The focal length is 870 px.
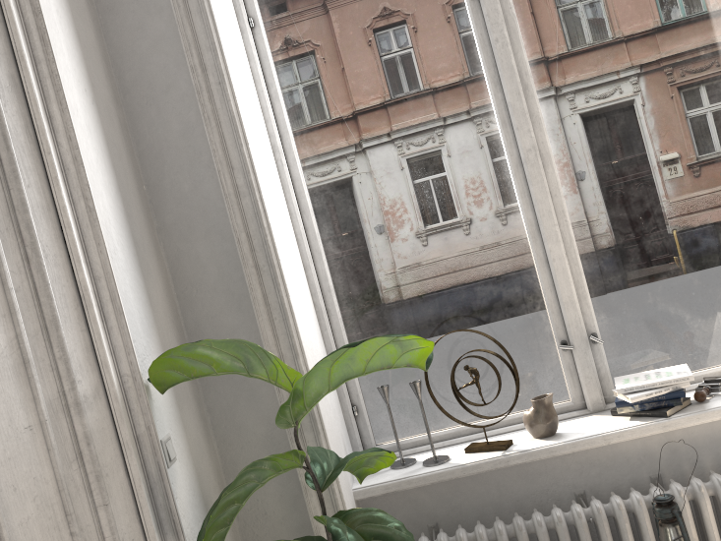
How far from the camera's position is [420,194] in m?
3.21

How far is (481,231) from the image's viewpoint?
3.20 metres

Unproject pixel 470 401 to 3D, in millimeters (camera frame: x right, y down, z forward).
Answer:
(381, 457, 3078)

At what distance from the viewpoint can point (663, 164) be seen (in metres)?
3.15

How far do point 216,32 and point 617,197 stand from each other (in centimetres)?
152

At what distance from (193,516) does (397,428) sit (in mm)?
1040

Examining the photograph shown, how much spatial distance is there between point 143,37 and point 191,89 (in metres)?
0.23

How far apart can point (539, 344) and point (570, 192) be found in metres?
0.56

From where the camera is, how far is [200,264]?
2762mm

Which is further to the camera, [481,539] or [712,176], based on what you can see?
[712,176]

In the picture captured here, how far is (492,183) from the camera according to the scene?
3.19 m

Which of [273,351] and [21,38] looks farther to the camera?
[273,351]

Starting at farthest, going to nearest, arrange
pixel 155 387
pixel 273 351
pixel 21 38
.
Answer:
pixel 273 351, pixel 155 387, pixel 21 38

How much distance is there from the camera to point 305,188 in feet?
10.6

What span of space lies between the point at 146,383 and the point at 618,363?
174 cm

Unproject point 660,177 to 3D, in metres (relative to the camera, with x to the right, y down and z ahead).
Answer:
(1.06, -0.33, 3.15)

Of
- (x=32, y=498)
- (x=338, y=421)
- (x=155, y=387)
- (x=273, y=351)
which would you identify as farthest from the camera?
(x=338, y=421)

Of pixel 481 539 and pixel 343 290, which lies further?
pixel 343 290

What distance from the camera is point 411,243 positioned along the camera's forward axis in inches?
127

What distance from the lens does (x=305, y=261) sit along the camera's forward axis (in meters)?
3.21

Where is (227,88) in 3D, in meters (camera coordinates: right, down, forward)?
(-0.42, -0.57, 2.71)

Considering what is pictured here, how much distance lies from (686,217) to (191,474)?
1.92 metres

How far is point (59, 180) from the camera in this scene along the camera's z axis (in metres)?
2.05
